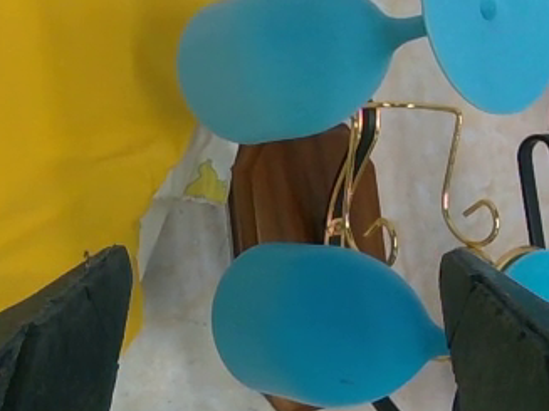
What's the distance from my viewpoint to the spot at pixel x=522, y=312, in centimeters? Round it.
approximately 10cm

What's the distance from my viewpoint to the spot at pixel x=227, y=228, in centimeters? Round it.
approximately 47cm

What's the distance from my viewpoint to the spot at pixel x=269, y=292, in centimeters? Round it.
approximately 31cm

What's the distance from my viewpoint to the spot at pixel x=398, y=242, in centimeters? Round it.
approximately 56cm

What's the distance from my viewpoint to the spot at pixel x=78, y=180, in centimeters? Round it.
approximately 37cm

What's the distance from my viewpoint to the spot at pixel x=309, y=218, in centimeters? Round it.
approximately 49cm

